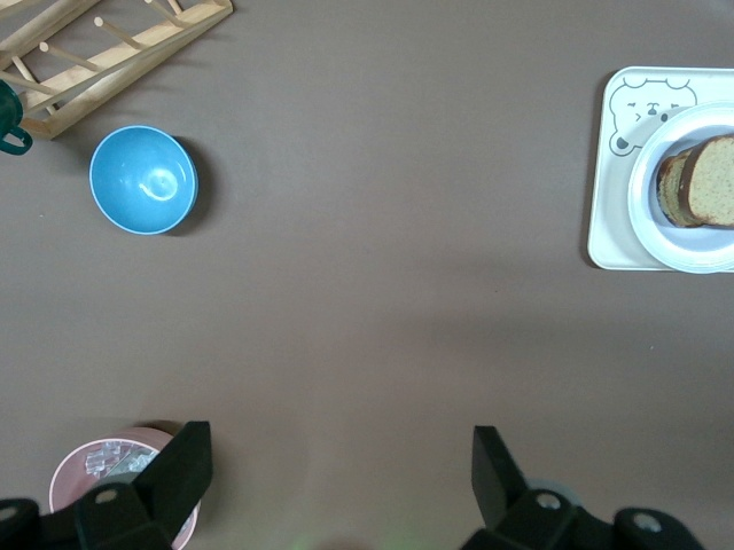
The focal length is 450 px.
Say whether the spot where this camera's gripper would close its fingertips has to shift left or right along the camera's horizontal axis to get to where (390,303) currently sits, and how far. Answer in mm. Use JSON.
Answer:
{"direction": "right", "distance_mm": 39}

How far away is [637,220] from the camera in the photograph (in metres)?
0.60

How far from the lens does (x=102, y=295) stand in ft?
2.08

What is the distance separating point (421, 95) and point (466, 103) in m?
0.06

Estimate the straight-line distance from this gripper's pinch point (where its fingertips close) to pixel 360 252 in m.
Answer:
0.47

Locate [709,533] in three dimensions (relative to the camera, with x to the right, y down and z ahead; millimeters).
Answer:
(532, 398, 696)

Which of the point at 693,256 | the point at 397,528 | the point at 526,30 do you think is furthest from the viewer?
the point at 397,528

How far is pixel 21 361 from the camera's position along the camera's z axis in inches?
25.58

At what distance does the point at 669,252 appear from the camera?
2.017ft

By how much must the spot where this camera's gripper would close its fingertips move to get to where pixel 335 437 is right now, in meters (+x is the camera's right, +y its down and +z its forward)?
(-0.043, 0.175, 0.505)

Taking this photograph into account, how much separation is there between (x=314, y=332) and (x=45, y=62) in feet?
1.66

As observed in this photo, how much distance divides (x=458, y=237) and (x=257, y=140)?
0.997 feet

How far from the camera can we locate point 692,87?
585mm

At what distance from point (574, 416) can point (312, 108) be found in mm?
583

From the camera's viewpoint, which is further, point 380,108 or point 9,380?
point 9,380

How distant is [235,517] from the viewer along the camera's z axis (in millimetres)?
692

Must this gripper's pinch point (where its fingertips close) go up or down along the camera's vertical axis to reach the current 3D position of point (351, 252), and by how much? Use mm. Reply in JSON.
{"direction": "up", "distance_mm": 101}

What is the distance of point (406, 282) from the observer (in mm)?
630

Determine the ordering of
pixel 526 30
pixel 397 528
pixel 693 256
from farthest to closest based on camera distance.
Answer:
pixel 397 528 > pixel 693 256 > pixel 526 30

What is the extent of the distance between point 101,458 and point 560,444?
2.223ft

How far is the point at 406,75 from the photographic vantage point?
58.2 centimetres

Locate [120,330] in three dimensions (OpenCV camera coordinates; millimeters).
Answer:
(-363, 73, 642)

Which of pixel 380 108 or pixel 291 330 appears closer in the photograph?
pixel 380 108

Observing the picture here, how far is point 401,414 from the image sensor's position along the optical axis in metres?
0.66

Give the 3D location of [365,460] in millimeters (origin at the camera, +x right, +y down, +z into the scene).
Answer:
(-8, 274, 675)

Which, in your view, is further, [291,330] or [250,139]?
[291,330]

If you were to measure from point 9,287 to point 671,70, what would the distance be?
37.72 inches
